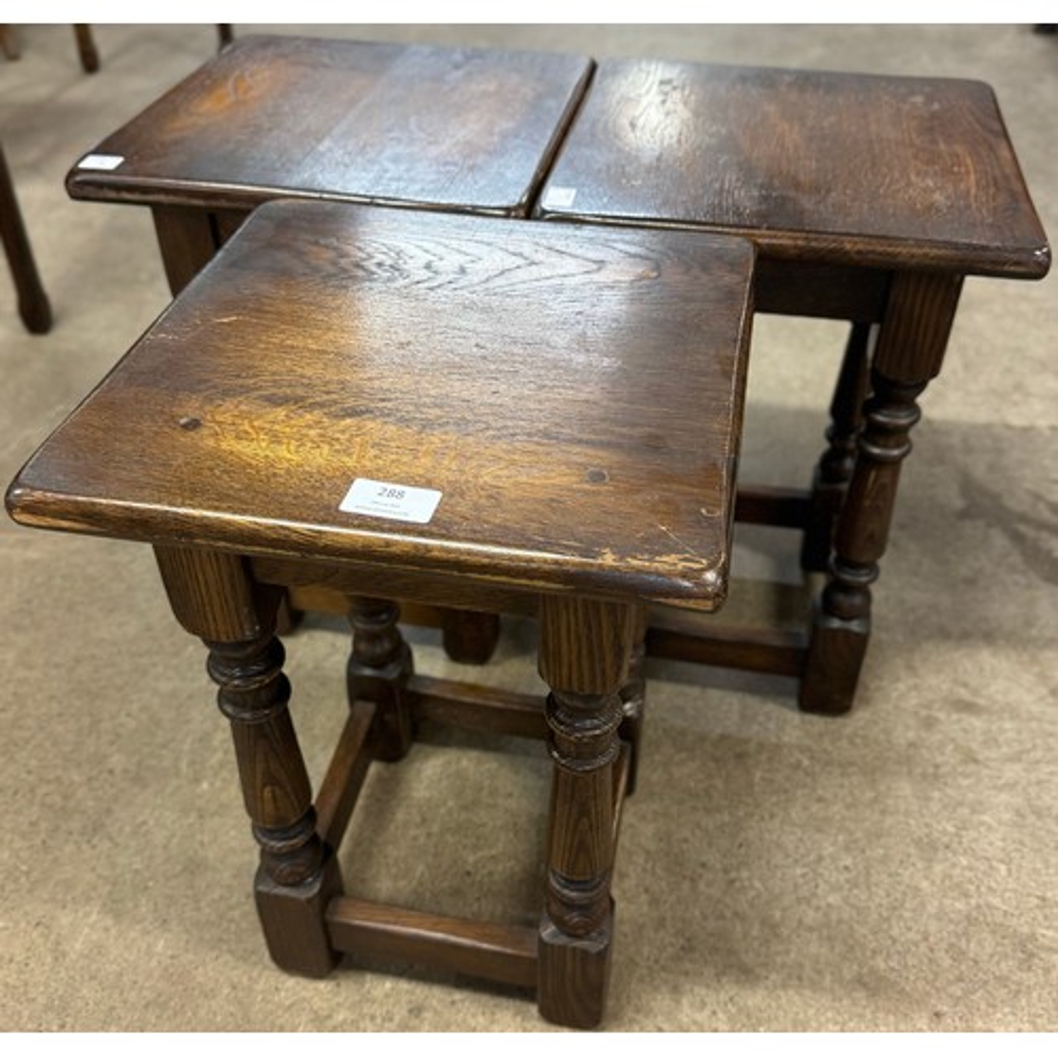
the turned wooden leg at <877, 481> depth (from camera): 1352 millimeters
